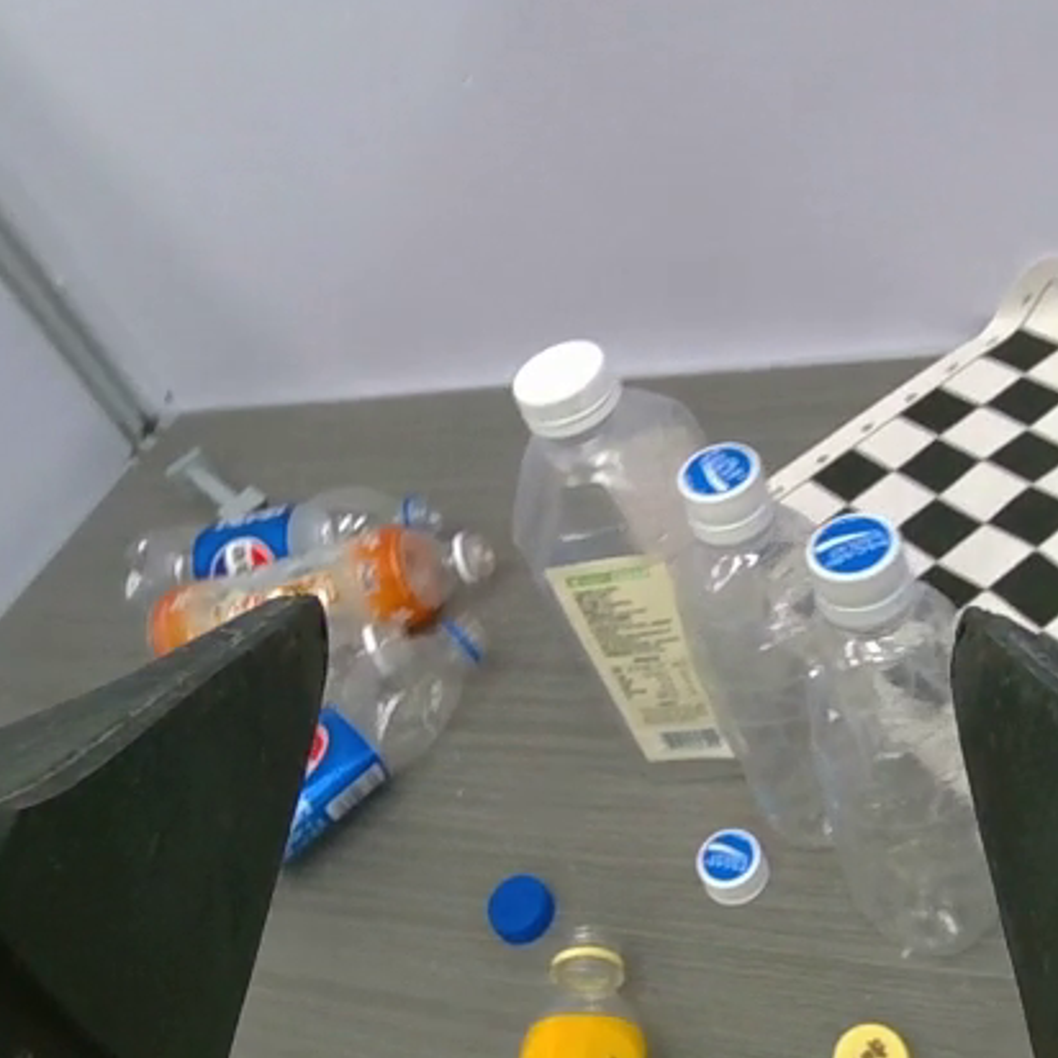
Consider two statements: the plain blue cap @ column 522, row 902 is to the right of the blue-and-white bottle cap @ column 717, row 478, and the plain blue cap @ column 522, row 902 is to the left of the blue-and-white bottle cap @ column 717, row 478. Which statement fails, the second claim or the first claim? The first claim.
Using pixel coordinates with the origin at the top-left corner, does the plain blue cap @ column 522, row 902 have a smaller x value than the blue-and-white bottle cap @ column 717, row 478? Yes.
Scanning the photo bottom row first and moving up, which gets encountered later, the blue-and-white bottle cap @ column 717, row 478 or the plain blue cap @ column 522, row 902? The blue-and-white bottle cap.
If you pan a magnifier upward starting at the photo's bottom edge, which of the blue-and-white bottle cap @ column 717, row 478 or the plain blue cap @ column 522, row 902 does it pass over first? The plain blue cap.
